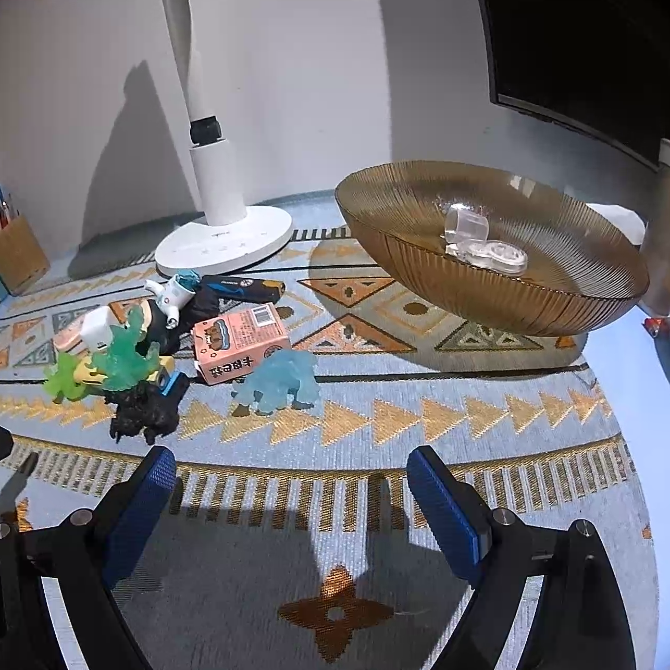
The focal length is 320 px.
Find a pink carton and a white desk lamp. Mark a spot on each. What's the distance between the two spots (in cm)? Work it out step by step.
Pink carton: pixel (234, 342), depth: about 19.0 cm
White desk lamp: pixel (234, 236), depth: about 31.3 cm
Gap in the image plane: about 12.1 cm
Depth gap = 31.3 - 19.0 = 12.3 cm
Straight-line distance = sqrt(gap in the image plane^2 + depth gap^2) = sqrt(12.1^2 + 12.3^2) = 17.3 cm
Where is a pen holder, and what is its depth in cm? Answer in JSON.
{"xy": [20, 261], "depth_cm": 38.5}
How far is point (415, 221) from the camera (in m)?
0.290
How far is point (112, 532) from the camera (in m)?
0.064
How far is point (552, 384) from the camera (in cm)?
15.2
